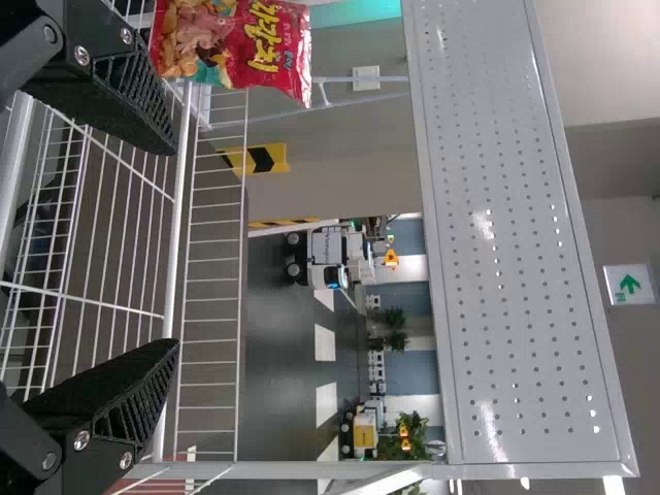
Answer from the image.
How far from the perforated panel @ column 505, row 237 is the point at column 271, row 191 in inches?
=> ~66 inches
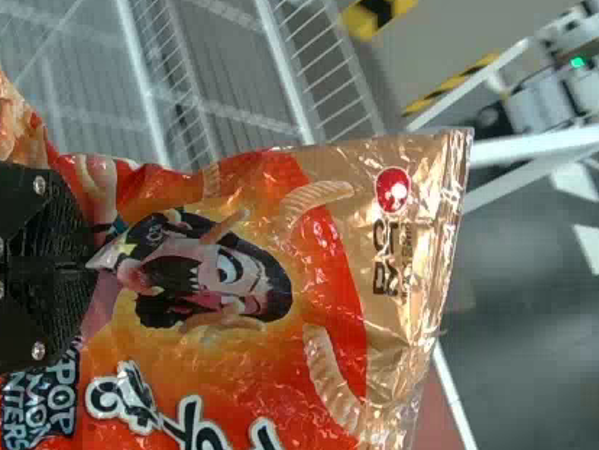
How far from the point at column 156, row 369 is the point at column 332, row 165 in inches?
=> ~3 inches
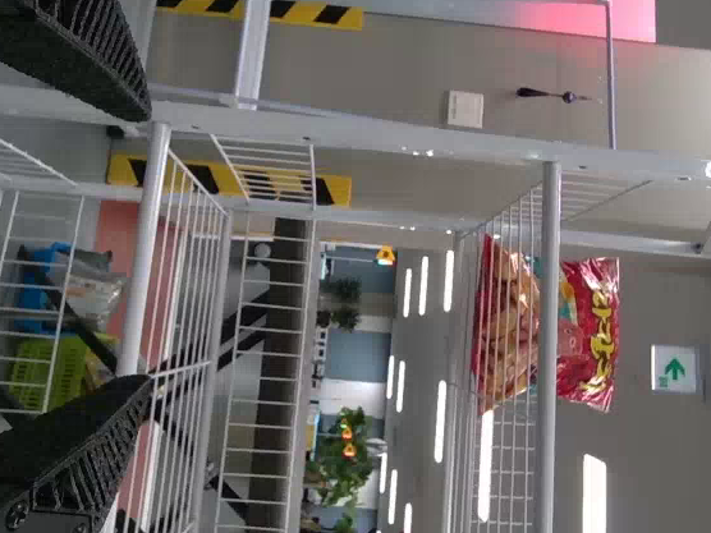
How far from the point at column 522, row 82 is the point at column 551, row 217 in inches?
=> ~61 inches
